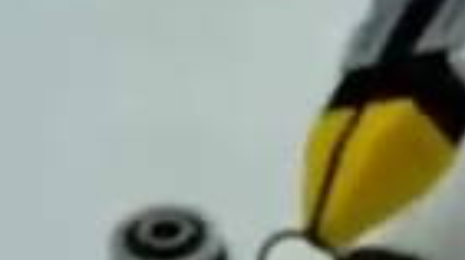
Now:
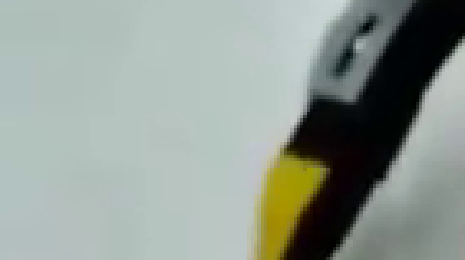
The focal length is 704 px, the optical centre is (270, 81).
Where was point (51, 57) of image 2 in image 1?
[170, 41]
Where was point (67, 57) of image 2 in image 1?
[184, 42]
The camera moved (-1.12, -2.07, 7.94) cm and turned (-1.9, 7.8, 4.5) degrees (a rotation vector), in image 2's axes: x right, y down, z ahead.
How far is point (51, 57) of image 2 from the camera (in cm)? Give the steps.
Match in image 1: (170, 41)
Lens distortion: too large to triangulate
Depth by eye: about 37.0 cm
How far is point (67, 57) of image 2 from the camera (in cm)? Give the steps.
Match in image 1: (184, 42)
Lens distortion: too large to triangulate
Depth by eye: about 37.0 cm
